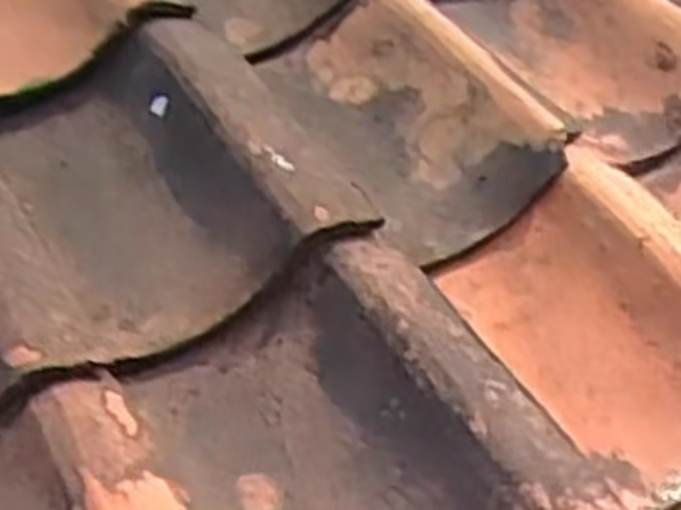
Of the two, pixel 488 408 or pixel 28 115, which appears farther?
pixel 28 115

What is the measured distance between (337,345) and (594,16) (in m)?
0.43

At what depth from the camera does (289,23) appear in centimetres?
95.5

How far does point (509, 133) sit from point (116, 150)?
288 mm

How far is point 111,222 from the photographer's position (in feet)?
2.62

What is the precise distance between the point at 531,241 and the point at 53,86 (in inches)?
14.52

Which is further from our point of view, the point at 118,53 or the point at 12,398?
the point at 118,53

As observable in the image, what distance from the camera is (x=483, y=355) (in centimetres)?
70.3

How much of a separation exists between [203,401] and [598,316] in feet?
0.87

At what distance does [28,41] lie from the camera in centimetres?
88.0

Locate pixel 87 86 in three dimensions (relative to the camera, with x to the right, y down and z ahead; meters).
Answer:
(-0.186, -0.125, 0.864)

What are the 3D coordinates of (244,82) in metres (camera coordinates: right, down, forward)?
(-0.069, -0.124, 0.836)

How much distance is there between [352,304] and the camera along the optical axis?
718 millimetres

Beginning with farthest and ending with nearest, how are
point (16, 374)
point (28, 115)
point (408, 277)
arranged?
point (28, 115)
point (408, 277)
point (16, 374)

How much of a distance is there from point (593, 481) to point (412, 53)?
0.40m

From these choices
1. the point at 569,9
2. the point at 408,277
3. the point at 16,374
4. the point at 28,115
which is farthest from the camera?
the point at 569,9

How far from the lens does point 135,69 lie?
2.823ft

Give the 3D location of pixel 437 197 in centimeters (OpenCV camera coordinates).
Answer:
(7.1, -4.2, 83.6)

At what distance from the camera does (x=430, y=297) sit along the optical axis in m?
0.73

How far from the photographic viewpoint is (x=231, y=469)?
2.257 ft

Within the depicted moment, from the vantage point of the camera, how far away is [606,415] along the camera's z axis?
0.73m

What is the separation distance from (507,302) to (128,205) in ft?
0.89

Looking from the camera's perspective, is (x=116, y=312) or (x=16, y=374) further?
(x=116, y=312)
